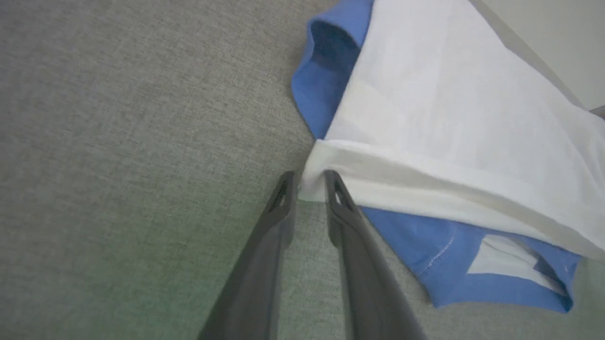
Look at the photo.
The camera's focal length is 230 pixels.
### The spot at column 493, row 155 — depth in cm?
19.9 cm

### How far do you reckon the spot at column 449, row 67 is from the spot at column 517, row 154 in cm?
11.0 cm

### Could you tell me how far apart the spot at column 488, row 112 and the spot at column 475, row 244 really are in cm?
12.2 cm

### How far apart, point to point, are the spot at column 459, row 107 and the spot at column 461, row 72 in cm?
3.5 cm

